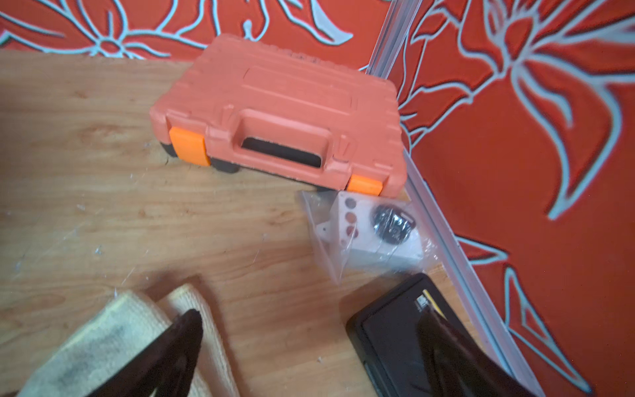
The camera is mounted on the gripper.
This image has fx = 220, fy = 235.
Is it the cloth @ (89, 343) or the point at (178, 203) that's closer to the camera?
Answer:
Going with the cloth @ (89, 343).
Is it the point at (216, 135) or the point at (501, 337) that's closer to the camera?
Answer:
Going with the point at (216, 135).
Is it the point at (274, 85) or the point at (340, 304) that's closer to the camera?
Answer:
Going with the point at (340, 304).
Is it the point at (61, 45) or the point at (520, 67) that's closer to the camera?
Answer:
Going with the point at (520, 67).
what is distance between the point at (178, 203) and the cloth @ (89, 343)
(Unit: cm) No need to be exact.
Answer:
Looks like 12 cm.
Estimate the true distance between the point at (274, 85) and the point at (61, 45). (Unit: cm) No need to be exact.
Answer:
approx 35 cm
